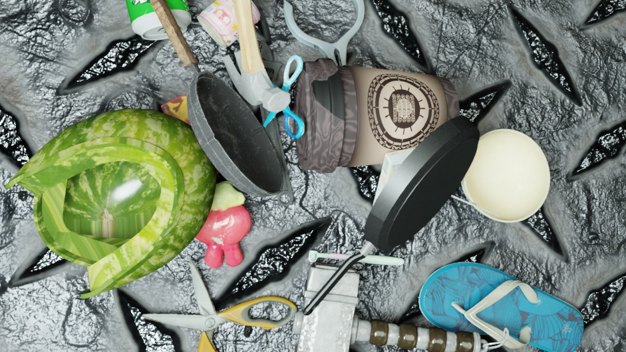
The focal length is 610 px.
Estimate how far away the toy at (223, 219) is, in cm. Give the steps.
Endpoints: (241, 192), (211, 268)
True span ≈ 12.3 cm
Span in the image = sqrt((241 - 211)^2 + (268 - 192)^2) = 82 px
Distance = focal length * true span / span in the image = 610 * 12.3 / 82 = 91.5 cm
